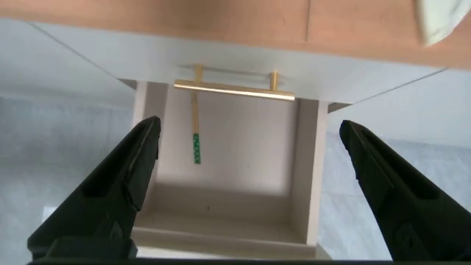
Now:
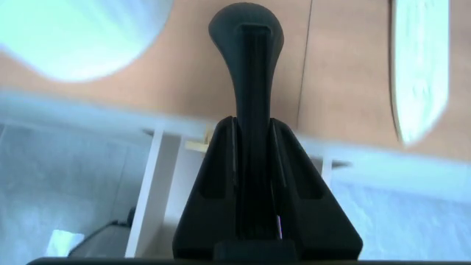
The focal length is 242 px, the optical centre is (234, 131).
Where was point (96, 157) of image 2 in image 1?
[78, 125]
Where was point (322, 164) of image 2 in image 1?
[318, 106]
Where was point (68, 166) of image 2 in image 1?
[48, 136]
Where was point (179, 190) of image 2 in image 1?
[170, 146]
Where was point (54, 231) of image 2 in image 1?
[45, 204]
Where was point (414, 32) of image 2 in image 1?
out of view
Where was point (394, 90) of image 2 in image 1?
out of view
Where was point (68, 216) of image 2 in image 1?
[57, 186]
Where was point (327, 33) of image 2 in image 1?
out of view
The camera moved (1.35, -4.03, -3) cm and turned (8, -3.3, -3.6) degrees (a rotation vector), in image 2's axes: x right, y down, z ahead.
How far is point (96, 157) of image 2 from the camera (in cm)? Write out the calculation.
Match in image 1: (78, 125)
Lens distortion: small
Without the rotation = (78, 125) rotated by (-8, 3.3, 3.6) degrees = (96, 149)
Disparity in y = 149 - 157 = -8 px, too small to triangulate
Depth by eye ≈ 105.3 cm
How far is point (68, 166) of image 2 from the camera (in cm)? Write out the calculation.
Match in image 1: (48, 136)
Lens distortion: small
Without the rotation = (48, 136) rotated by (-8, 3.3, 3.6) degrees = (67, 158)
Disparity in y = 158 - 166 = -8 px, too small to triangulate
Depth by eye ≈ 105.2 cm
